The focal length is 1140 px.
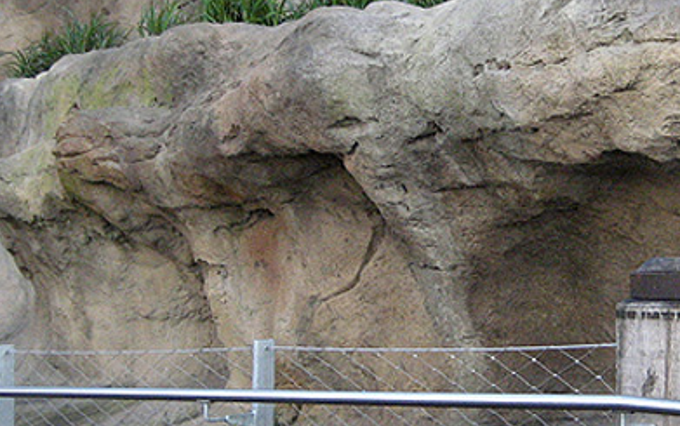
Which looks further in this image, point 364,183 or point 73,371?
point 73,371

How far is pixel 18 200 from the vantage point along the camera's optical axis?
7335mm

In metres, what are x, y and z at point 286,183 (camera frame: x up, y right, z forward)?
(0.15, -0.27, 5.68)

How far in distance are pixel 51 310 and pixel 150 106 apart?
72.8 inches

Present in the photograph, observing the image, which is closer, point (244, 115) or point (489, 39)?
point (489, 39)

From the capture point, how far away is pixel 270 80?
5.26 metres

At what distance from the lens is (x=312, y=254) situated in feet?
19.0

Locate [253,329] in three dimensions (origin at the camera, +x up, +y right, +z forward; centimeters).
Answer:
(-63, -47, 612)

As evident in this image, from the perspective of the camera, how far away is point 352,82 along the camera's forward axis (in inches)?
196

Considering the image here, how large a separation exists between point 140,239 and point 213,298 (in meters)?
0.80

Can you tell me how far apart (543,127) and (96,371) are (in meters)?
3.96

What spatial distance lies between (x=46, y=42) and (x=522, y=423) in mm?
5772

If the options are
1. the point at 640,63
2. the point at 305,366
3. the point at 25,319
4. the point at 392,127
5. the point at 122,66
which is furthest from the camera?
the point at 25,319

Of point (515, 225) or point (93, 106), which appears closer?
point (515, 225)

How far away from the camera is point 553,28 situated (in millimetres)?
4312

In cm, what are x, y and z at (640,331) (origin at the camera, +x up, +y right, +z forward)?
(-28, 70, 261)

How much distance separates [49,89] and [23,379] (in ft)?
6.28

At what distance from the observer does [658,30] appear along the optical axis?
158 inches

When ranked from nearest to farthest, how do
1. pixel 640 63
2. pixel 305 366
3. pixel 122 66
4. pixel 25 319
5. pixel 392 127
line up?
pixel 640 63 → pixel 392 127 → pixel 305 366 → pixel 122 66 → pixel 25 319

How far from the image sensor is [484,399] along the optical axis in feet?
9.15

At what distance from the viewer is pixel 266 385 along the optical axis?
151 inches

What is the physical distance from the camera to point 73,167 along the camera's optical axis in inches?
265

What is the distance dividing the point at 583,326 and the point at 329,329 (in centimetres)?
128
